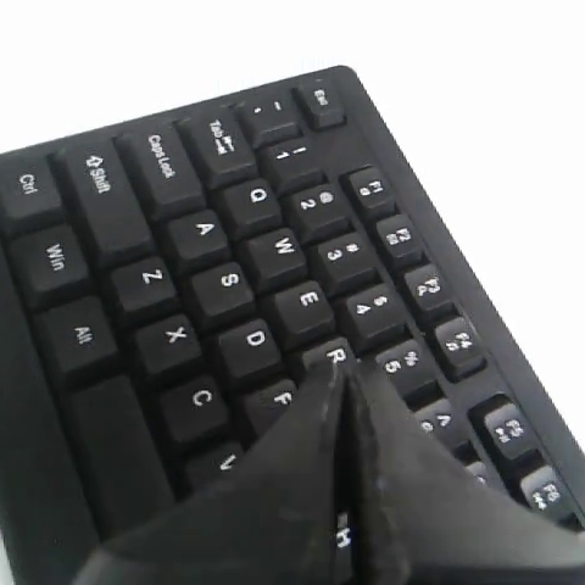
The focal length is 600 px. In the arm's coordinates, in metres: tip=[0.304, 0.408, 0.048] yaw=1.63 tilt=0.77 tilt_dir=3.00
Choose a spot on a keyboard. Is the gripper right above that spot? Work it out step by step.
Keyboard: at (157, 271)
Where the gripper would land: (297, 464)
Error right in the image ≈ -0.044 m
Error up in the image ≈ 0.049 m
Image right, in the arm's axes = (cos(yaw), sin(yaw)) = (cos(1.63), sin(1.63)) = (-0.059, 0.998)
Image up, in the arm's axes = (-sin(yaw), cos(yaw)) = (-0.998, -0.059)
Move = error right × image right + error up × image up = -0.044 × (-0.059, 0.998) + 0.049 × (-0.998, -0.059) = (-0.046, -0.047) m
New position = tip + move = (0.304, 0.408) + (-0.046, -0.047) = (0.258, 0.361) m
Distance to move = √((-0.046)² + (-0.047)²) = 0.066 m
Lined up (within 0.02 m)? 0.066 ≥ 0.02, so no
